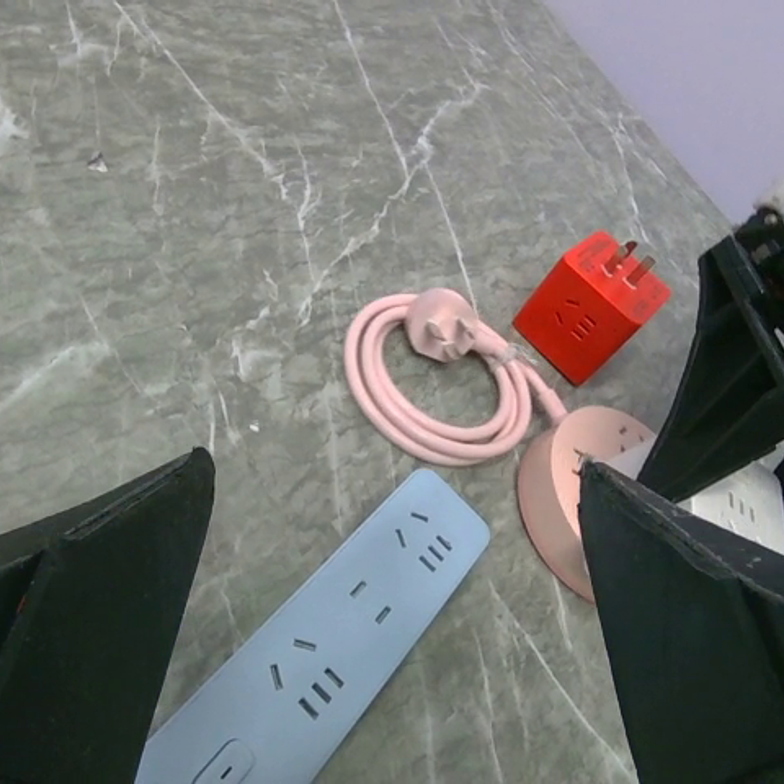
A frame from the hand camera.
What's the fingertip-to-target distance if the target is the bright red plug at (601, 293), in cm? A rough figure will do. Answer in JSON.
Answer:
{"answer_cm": 24}
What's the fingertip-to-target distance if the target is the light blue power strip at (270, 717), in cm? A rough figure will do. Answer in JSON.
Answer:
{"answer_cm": 10}
